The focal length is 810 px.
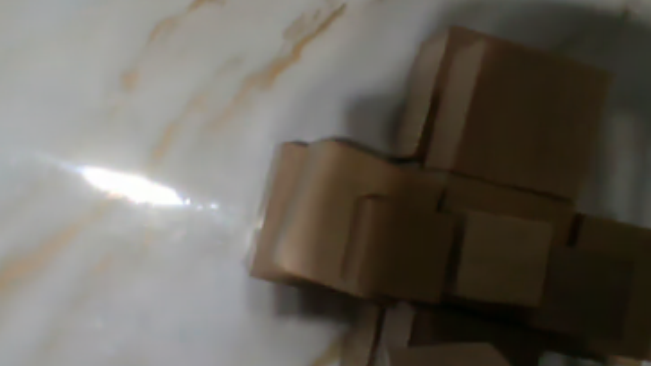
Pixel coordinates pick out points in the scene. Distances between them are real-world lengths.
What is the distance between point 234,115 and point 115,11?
7.4 cm

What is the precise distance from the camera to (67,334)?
388 mm

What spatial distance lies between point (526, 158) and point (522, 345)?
0.07m

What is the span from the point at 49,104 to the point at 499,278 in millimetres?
232

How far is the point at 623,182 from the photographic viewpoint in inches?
16.53

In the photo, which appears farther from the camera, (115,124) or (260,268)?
(115,124)

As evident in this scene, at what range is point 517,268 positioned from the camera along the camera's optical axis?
27.4 cm

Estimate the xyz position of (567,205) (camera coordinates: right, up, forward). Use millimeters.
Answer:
(90, -8, 306)

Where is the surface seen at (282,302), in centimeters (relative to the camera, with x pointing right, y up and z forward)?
(-2.1, -5.9, 40.0)

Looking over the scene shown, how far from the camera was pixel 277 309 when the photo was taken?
1.313ft

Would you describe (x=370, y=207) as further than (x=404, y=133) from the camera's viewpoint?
No

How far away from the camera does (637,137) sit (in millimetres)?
420

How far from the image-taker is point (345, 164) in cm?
29.1

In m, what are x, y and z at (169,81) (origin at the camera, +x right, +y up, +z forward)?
(-0.075, 0.049, 0.392)

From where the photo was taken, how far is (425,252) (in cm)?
27.3

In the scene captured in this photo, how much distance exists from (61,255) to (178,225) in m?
0.06

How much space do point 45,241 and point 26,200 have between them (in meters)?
0.02

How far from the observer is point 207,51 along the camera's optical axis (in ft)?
1.29

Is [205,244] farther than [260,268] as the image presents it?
Yes

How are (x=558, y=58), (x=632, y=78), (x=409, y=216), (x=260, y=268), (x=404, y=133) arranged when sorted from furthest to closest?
(x=632, y=78)
(x=404, y=133)
(x=260, y=268)
(x=558, y=58)
(x=409, y=216)

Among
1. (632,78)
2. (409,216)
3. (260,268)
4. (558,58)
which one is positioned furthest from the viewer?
(632,78)

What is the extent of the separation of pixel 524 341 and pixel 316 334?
13.0 centimetres

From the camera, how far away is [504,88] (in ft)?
0.99
